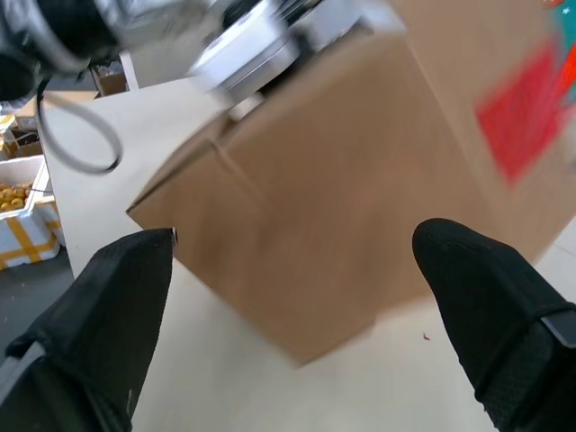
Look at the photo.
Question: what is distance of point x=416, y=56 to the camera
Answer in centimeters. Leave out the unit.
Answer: 12.2

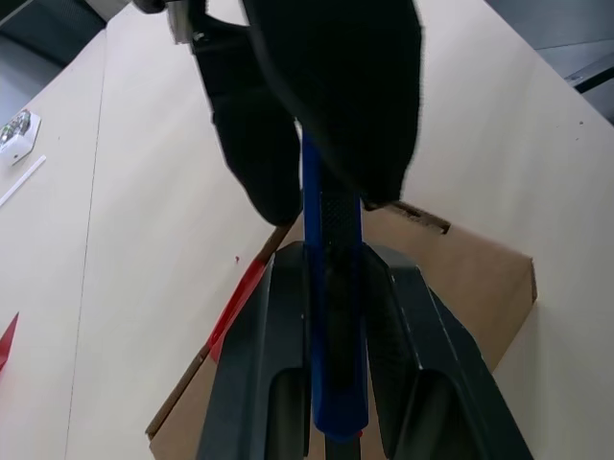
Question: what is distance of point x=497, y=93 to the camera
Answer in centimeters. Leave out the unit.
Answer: 21.8

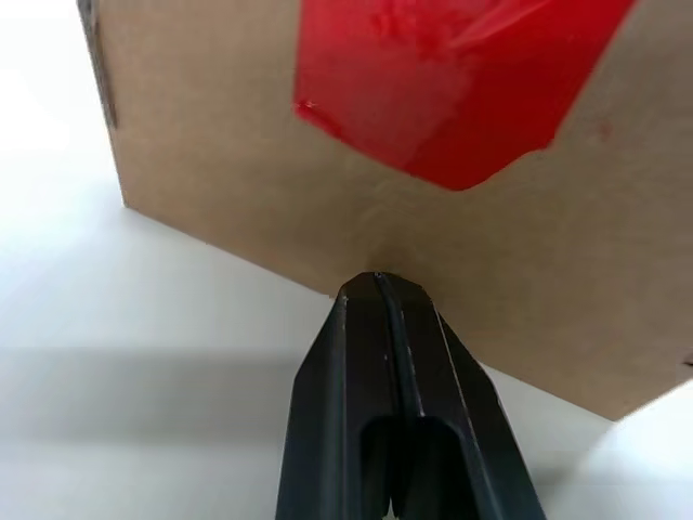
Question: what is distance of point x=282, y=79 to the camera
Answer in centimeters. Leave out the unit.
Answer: 7.4

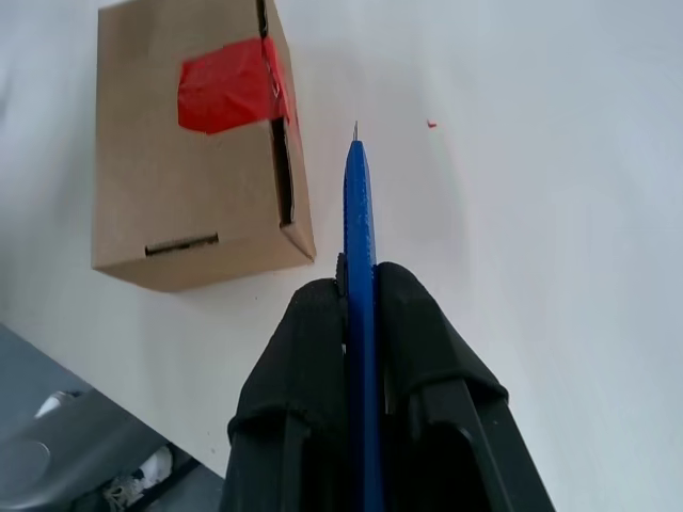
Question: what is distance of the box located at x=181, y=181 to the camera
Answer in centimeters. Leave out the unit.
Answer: 18.8

